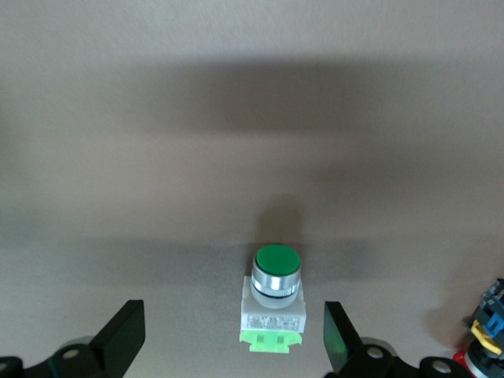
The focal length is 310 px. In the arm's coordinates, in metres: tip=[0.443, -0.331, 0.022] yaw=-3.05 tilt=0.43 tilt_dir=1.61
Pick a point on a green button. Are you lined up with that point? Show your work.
Green button: pixel (277, 259)
Going straight down, the gripper lands at: (238, 267)
Gap right in the picture ≈ 0.024 m
Gap up in the picture ≈ 0.020 m
Picture right, in the arm's axes = (cos(yaw), sin(yaw)) = (cos(-3.05), sin(-3.05)) = (-0.996, -0.091)
Picture up, in the arm's axes = (-sin(yaw), cos(yaw)) = (0.091, -0.996)
Move = gap right × picture right + gap up × picture up = 0.024 × (-0.996, -0.091) + 0.020 × (0.091, -0.996) = (-0.022, -0.022) m
New position = tip + move = (0.443, -0.331) + (-0.022, -0.022) = (0.421, -0.353) m
Distance to move = √((-0.022)² + (-0.022)²) = 0.031 m
Lined up (within 0.02 m)? 0.031 ≥ 0.02, so no
